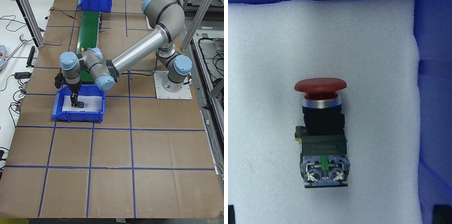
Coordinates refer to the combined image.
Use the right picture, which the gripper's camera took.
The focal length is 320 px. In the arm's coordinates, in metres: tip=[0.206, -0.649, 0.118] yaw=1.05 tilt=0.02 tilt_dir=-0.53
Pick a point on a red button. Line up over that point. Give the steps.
Red button: pixel (323, 129)
Where the gripper would land: (328, 161)
Error right in the image ~ -0.003 m
Error up in the image ~ 0.024 m
Image right, in the arm's axes = (cos(yaw), sin(yaw)) = (cos(1.05), sin(1.05)) = (0.498, 0.867)
Image up, in the arm's axes = (-sin(yaw), cos(yaw)) = (-0.867, 0.498)
Move = error right * image right + error up * image up = -0.003 * (0.498, 0.867) + 0.024 * (-0.867, 0.498) = (-0.022, 0.009) m
Target = tip + move = (0.206, -0.649) + (-0.022, 0.009) = (0.184, -0.640) m
Distance to move = sqrt((-0.022)**2 + 0.009**2) = 0.024 m
Lined up already (within 0.02 m)? 0.024 >= 0.02, so no
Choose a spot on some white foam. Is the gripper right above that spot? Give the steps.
White foam: pixel (246, 79)
Where the gripper would land: (328, 161)
Error right in the image ~ -0.063 m
Error up in the image ~ 0.058 m
Image right, in the arm's axes = (cos(yaw), sin(yaw)) = (cos(1.05), sin(1.05)) = (0.498, 0.867)
Image up, in the arm's axes = (-sin(yaw), cos(yaw)) = (-0.867, 0.498)
Move = error right * image right + error up * image up = -0.063 * (0.498, 0.867) + 0.058 * (-0.867, 0.498) = (-0.082, -0.026) m
Target = tip + move = (0.206, -0.649) + (-0.082, -0.026) = (0.124, -0.675) m
Distance to move = sqrt((-0.082)**2 + (-0.026)**2) = 0.086 m
Lined up (within 0.02 m)? 0.086 >= 0.02, so no
